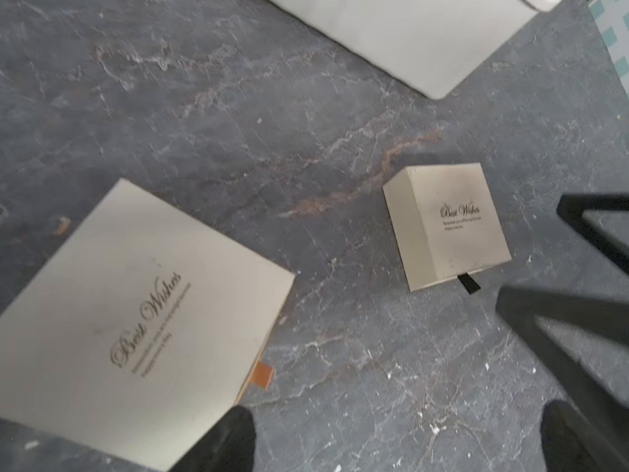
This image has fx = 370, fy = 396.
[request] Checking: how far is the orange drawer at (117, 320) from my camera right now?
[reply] Close to 179 mm.
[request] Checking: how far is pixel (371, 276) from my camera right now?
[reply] Close to 263 mm.
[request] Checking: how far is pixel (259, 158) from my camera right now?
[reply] Close to 261 mm.
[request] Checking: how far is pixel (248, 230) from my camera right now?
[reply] Close to 244 mm.
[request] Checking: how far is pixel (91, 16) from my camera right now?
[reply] Close to 251 mm.
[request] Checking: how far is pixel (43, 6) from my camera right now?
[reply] Close to 244 mm.
